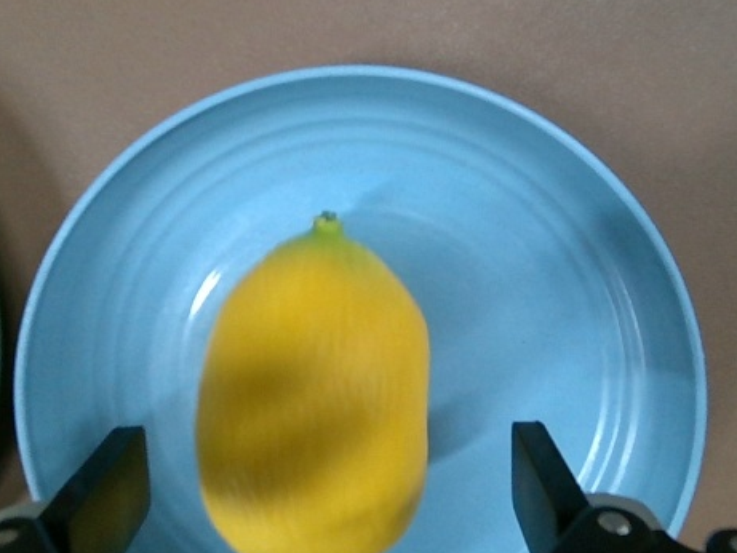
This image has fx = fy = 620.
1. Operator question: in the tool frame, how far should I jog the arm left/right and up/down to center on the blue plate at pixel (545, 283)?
The in-plane displacement from the gripper axis to the blue plate at pixel (545, 283) amounts to 6.0 cm to the right and 3.6 cm up.
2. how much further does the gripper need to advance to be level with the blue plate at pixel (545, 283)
The forward distance from the fingertips along the tool axis to the blue plate at pixel (545, 283) is 1.7 cm.
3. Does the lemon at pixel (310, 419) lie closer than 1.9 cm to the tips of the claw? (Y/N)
N
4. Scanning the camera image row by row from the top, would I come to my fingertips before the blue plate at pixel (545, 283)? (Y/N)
N.
